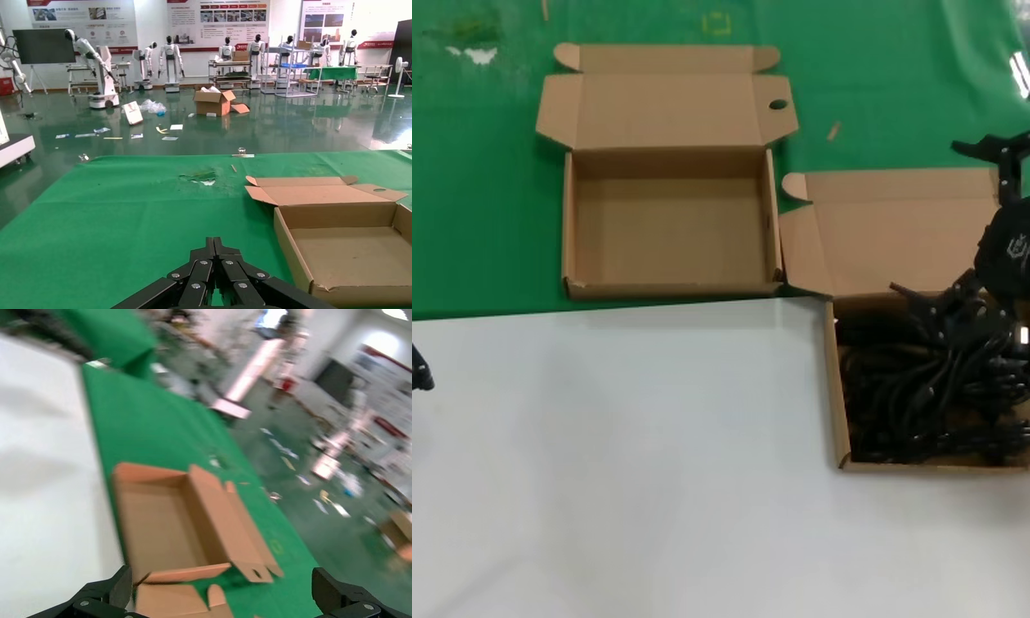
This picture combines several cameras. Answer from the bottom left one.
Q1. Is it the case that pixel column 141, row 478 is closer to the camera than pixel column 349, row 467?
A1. Yes.

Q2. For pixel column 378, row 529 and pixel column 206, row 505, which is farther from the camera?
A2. Pixel column 378, row 529.

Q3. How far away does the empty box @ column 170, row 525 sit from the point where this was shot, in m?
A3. 0.54 metres.

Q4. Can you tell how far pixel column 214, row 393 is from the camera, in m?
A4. 3.26 metres.

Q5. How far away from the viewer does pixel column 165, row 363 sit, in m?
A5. 4.28 metres.

